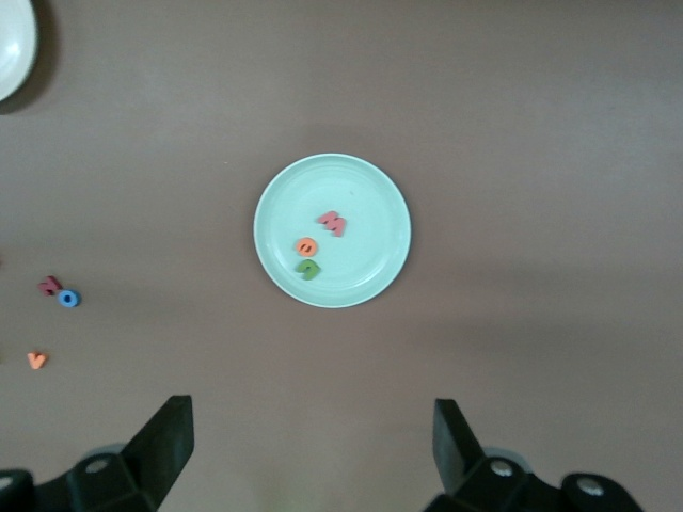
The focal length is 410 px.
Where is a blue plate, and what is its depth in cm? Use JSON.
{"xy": [359, 261], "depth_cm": 55.1}
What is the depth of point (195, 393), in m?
0.609
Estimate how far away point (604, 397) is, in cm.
58.5
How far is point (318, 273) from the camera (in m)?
0.556
